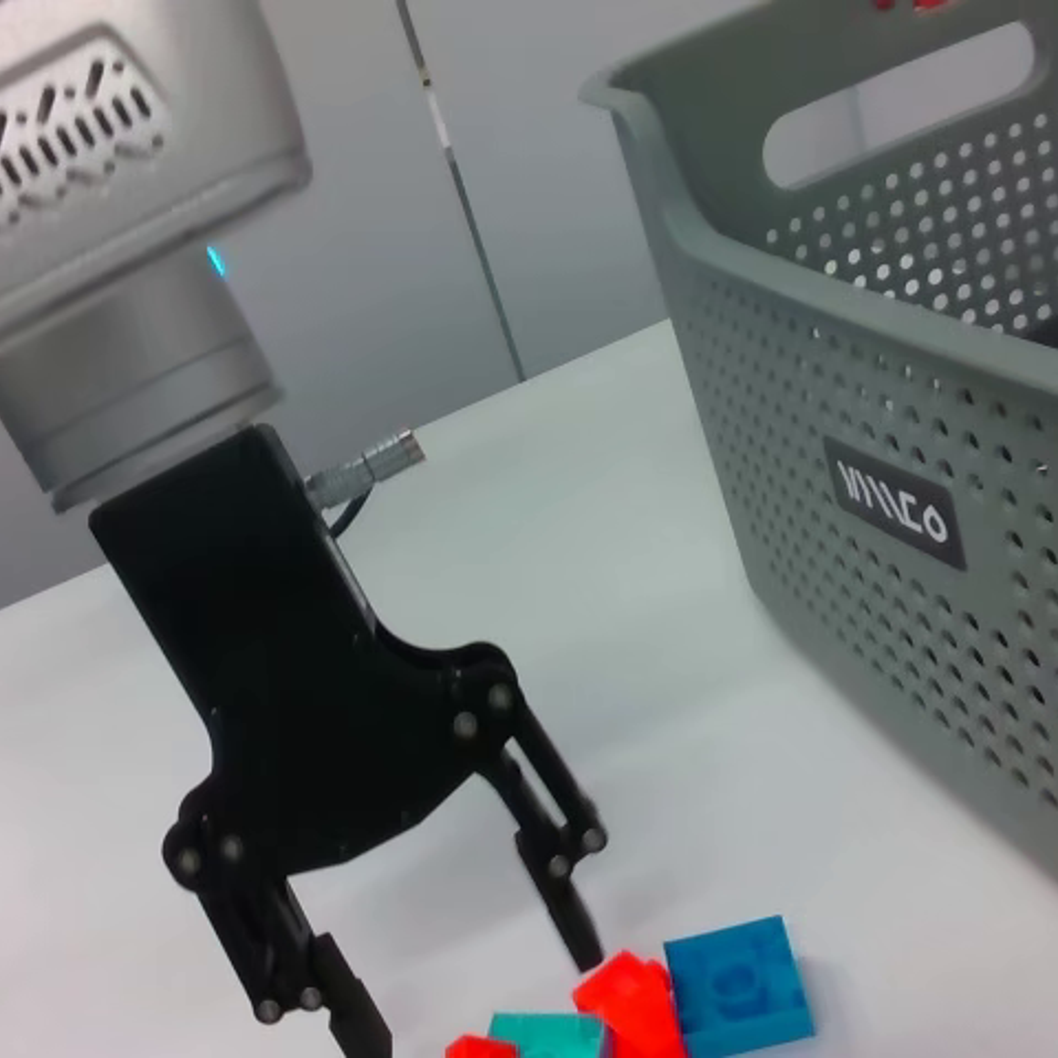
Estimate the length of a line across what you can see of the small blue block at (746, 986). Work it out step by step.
Physical size ≈ 3.0 cm
Opposite edges: (677, 1004), (799, 974)
Size in pixels = √((799 − 677)² + (1004 − 974)²) = 126 px
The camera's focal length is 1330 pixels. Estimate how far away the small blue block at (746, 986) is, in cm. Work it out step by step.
Distance = focal length × physical size / size in pixels = 1330 × 3.0 / 126 = 31.7 cm
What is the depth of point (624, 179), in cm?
80.8
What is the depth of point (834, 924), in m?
0.346
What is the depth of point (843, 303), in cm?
29.3
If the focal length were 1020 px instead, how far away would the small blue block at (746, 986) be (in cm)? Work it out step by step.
Distance = focal length × physical size / size in pixels = 1020 × 3.0 / 126 = 24.3 cm
